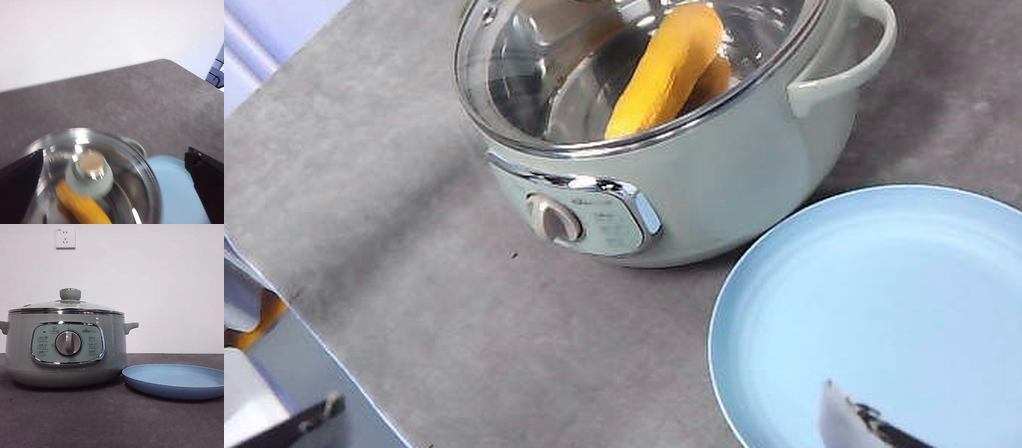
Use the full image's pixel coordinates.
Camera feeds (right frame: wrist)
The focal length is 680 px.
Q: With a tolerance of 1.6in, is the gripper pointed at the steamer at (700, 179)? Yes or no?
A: no
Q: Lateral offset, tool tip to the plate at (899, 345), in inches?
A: It comes to 7in to the right.
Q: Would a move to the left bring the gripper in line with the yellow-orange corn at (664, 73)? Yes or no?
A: no
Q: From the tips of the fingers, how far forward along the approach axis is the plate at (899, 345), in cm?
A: 23cm along the approach axis.
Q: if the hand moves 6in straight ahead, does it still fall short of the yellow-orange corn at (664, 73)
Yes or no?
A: yes
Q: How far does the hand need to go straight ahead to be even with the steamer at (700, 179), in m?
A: 0.26m or so.
